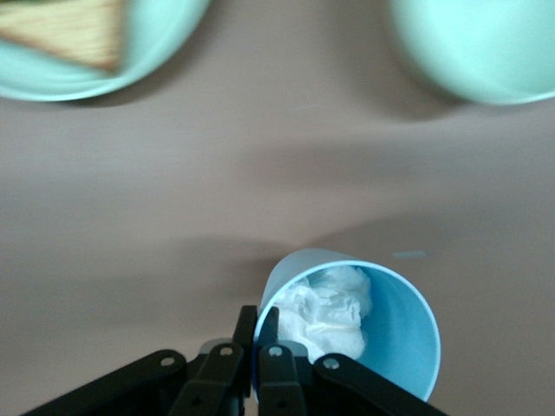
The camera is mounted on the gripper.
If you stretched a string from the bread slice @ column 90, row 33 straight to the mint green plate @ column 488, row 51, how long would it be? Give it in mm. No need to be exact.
248 mm
